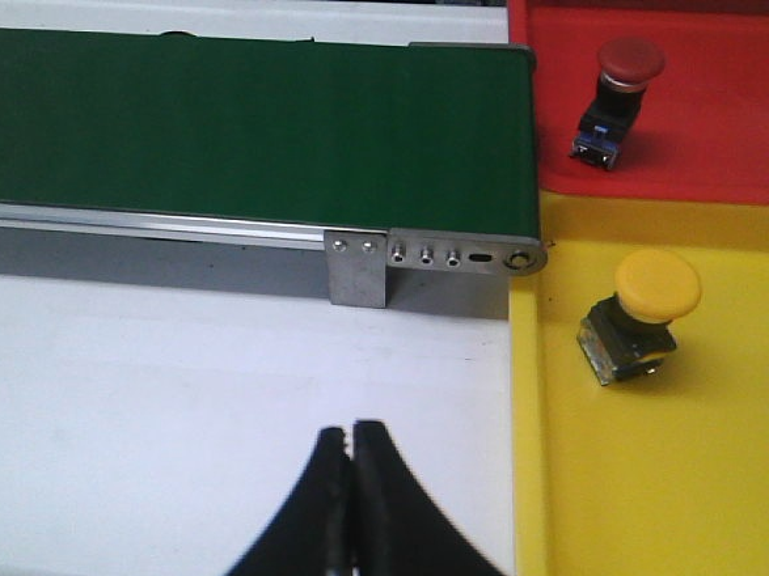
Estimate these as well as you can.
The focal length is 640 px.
Q: Sideways distance, fingertips to the yellow tray near (625,498)?
A: right by 13.3 centimeters
Q: Which way and how far, on each of its three axes, should the hand travel to reach the red button near (620,75)?
A: right by 15.5 centimeters; up by 6.0 centimeters; forward by 30.4 centimeters
Q: Is the red tray near (717,131) beyond where the jaws end up after a 21 centimeters advance along their pointing direction? Write 1 for yes and 0 for no.
A: 1
Q: Before approaching the red tray near (717,131), how far must I move horizontally and vertically to be lined up?
A: right by 25.3 centimeters; up by 2.1 centimeters
Q: how far do the fingers have to go forward to get to the yellow tray near (625,498)
A: 16.7 centimeters
Q: What forward distance along the tool axis separates the fingertips from the yellow button near (650,308)?
A: 17.5 centimeters
Q: Which way is the yellow button near (650,308) from the gripper, left or right?
A: right
